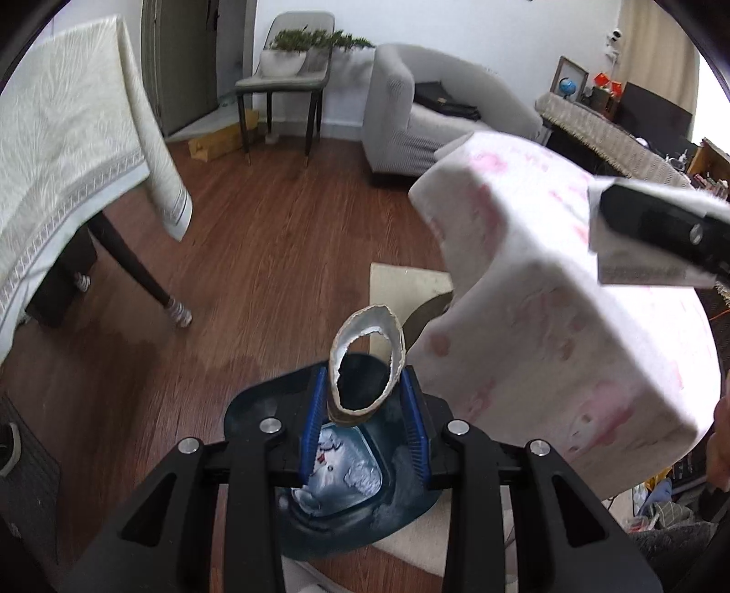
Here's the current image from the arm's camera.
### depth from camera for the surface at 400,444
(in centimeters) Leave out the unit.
46.9

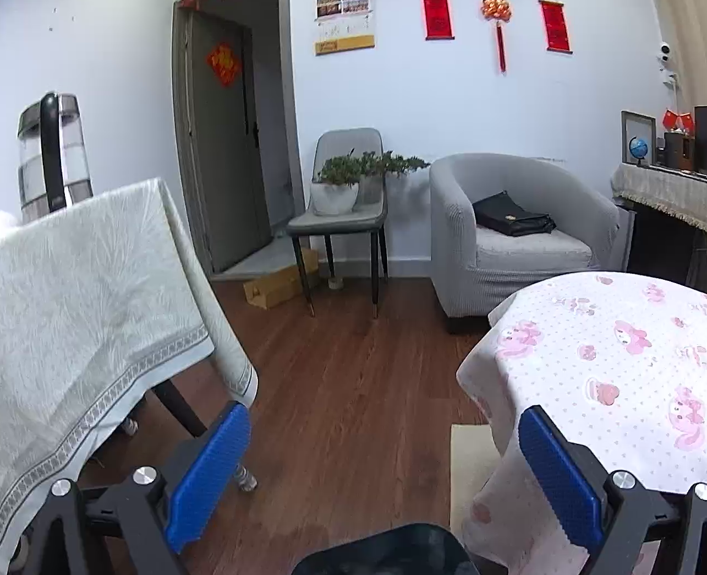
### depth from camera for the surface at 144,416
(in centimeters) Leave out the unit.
97.2

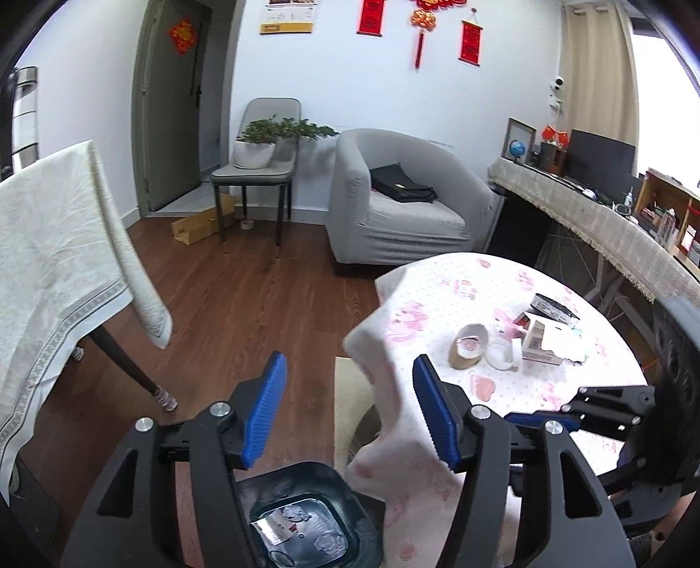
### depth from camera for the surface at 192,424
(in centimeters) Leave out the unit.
6.6

